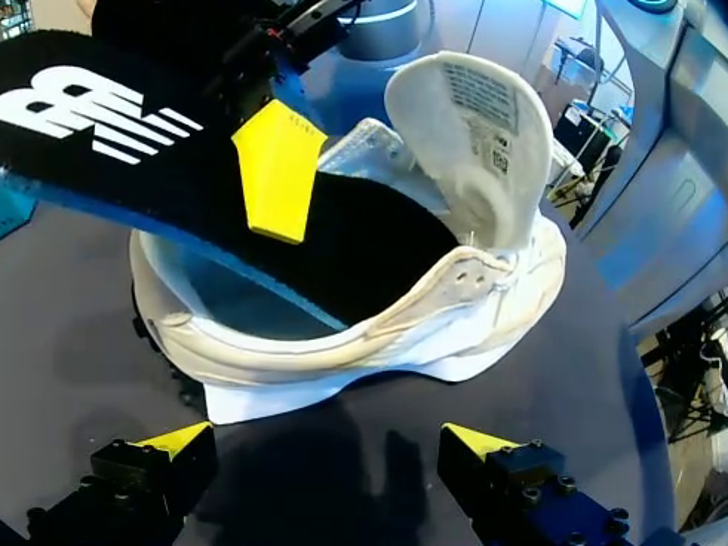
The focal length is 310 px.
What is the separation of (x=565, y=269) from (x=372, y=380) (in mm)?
241

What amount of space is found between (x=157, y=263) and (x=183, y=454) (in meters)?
0.062

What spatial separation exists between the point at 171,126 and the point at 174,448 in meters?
0.093

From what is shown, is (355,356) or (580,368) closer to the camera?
(355,356)

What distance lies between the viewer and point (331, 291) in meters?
0.101

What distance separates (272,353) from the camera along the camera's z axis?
0.339ft

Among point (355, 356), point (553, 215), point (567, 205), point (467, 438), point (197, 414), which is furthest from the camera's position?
point (567, 205)

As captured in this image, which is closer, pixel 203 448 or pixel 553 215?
pixel 203 448

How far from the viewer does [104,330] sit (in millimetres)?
169

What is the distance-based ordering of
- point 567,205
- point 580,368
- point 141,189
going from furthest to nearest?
point 567,205, point 580,368, point 141,189

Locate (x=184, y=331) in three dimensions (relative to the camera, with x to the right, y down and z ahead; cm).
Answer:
(-6.1, 1.9, 9.3)

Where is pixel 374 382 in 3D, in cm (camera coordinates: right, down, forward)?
(0.7, 6.7, 18.6)

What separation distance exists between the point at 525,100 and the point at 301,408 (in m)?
0.185

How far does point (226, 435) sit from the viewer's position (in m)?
0.151

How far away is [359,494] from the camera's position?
14.5 cm

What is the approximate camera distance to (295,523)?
0.129 meters

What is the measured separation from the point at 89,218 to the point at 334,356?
0.999ft

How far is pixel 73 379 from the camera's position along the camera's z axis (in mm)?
142

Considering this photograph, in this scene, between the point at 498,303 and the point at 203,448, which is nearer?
the point at 203,448

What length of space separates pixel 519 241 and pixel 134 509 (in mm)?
160

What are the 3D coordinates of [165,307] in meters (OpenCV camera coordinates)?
(-0.067, 0.010, 0.090)

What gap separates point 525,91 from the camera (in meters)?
0.076

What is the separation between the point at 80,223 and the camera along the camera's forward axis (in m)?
0.221
